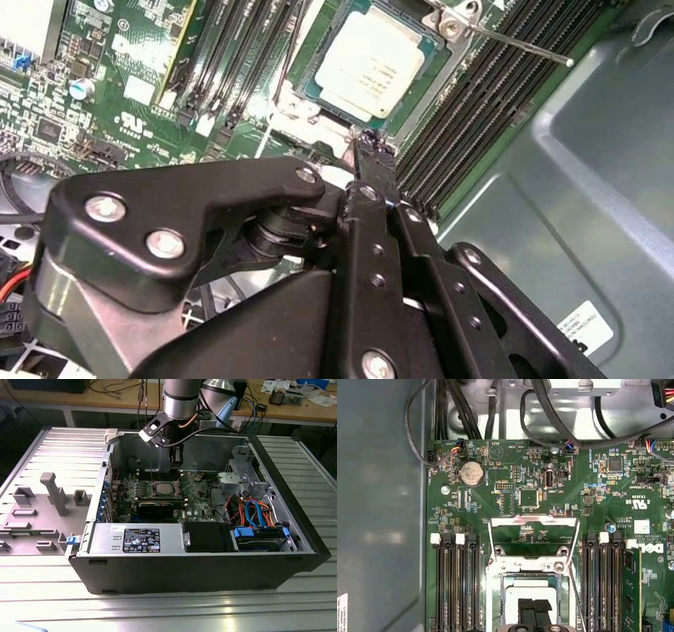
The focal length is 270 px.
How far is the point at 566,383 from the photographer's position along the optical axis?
0.146m

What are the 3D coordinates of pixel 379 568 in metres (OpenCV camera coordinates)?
(-0.076, 0.039, 0.164)

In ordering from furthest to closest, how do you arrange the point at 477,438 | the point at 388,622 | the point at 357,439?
1. the point at 477,438
2. the point at 388,622
3. the point at 357,439

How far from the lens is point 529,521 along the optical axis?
22.7cm

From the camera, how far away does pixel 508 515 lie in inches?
8.98

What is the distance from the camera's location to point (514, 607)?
221 millimetres

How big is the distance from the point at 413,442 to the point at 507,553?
0.385 feet

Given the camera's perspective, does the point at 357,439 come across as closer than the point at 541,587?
Yes

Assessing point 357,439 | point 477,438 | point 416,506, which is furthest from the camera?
point 477,438

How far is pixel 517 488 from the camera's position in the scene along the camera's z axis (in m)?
0.230

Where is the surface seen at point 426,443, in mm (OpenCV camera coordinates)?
(-70, -54, 233)

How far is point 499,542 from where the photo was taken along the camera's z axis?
230 millimetres

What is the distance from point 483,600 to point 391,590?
80mm

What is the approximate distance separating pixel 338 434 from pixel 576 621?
21.5 centimetres

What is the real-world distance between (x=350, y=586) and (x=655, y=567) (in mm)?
223

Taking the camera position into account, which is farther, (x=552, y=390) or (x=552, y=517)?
(x=552, y=517)

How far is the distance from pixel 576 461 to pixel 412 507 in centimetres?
14.1

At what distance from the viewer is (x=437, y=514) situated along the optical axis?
234 millimetres

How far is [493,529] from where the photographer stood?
22.9 centimetres

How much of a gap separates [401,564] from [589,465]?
0.169 meters

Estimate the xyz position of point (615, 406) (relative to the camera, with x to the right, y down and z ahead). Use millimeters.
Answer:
(100, -91, 236)

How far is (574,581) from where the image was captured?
22.4 centimetres

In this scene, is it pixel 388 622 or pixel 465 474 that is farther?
pixel 465 474
